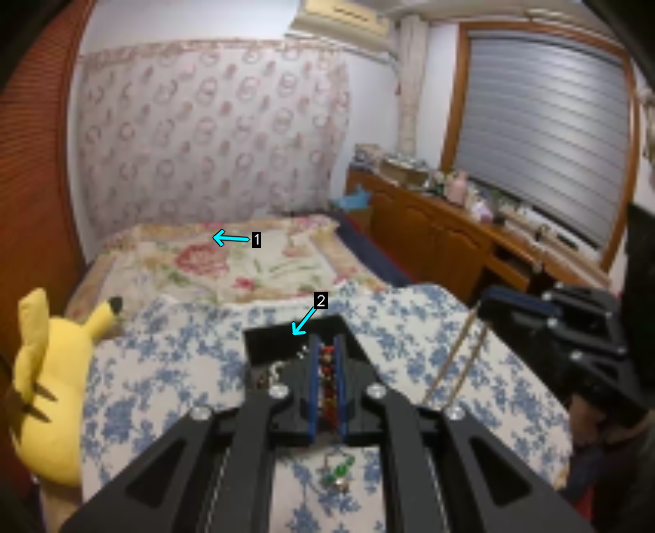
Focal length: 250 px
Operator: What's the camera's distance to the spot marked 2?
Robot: 0.31 meters
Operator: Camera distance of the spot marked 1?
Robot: 1.19 meters
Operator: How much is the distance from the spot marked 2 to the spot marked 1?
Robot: 1.06 meters
